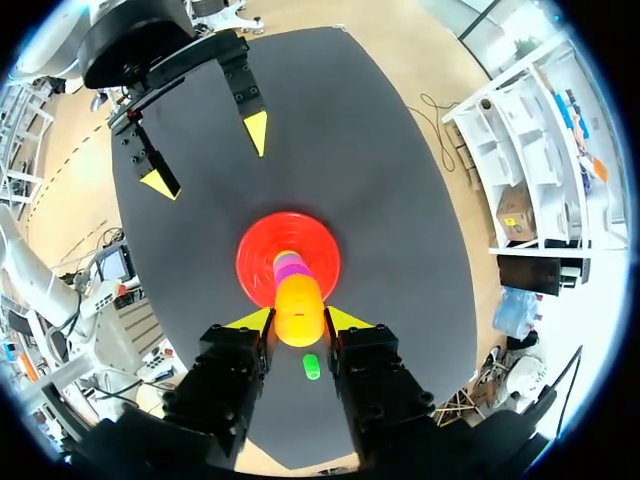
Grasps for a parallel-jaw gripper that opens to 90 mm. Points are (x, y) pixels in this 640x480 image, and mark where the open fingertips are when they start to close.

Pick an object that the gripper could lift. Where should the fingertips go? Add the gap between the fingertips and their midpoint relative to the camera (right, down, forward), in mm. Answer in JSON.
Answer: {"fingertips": [[298, 367], [323, 362]], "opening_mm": 45, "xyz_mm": [7, 239, 332]}

